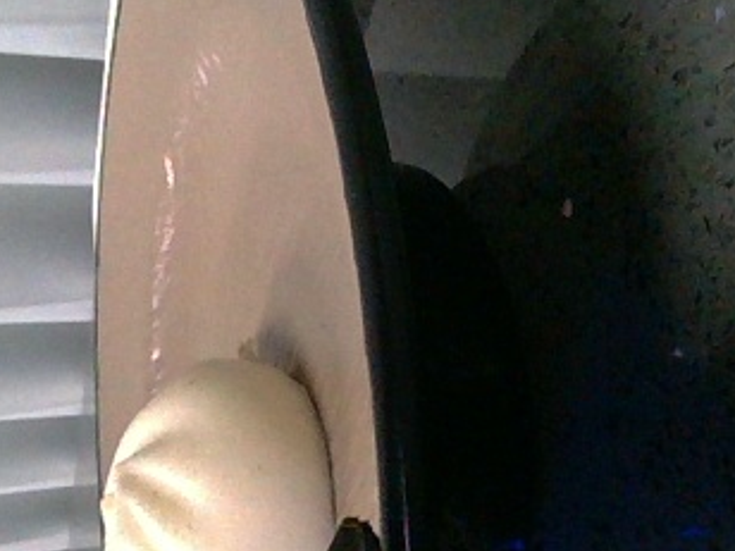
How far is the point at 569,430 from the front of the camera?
0.168m

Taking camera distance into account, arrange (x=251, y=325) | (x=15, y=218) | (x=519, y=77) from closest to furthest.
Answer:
(x=519, y=77) → (x=251, y=325) → (x=15, y=218)

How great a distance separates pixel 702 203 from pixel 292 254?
0.085 m

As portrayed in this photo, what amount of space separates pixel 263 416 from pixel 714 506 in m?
0.076

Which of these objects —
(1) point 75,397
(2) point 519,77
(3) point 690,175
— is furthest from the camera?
(1) point 75,397

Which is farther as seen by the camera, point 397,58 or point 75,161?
point 75,161

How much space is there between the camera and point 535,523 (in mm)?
176

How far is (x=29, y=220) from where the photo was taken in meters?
0.758

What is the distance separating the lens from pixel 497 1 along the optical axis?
0.187 metres

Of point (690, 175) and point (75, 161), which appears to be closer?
point (690, 175)

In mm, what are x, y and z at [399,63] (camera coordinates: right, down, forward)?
(7, -49, 225)

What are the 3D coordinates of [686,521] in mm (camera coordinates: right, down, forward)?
(47, 36, 141)

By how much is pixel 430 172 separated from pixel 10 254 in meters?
0.623

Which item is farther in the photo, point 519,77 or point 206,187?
point 206,187

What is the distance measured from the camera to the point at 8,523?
41.58 inches

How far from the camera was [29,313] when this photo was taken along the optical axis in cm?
77.3

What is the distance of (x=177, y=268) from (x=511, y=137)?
4.16 inches

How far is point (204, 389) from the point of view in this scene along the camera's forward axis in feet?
0.571

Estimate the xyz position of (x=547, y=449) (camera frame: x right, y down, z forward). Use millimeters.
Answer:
(32, 32, 173)

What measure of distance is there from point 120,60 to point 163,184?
0.033m

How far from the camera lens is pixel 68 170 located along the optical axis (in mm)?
679

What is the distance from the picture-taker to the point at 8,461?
961mm
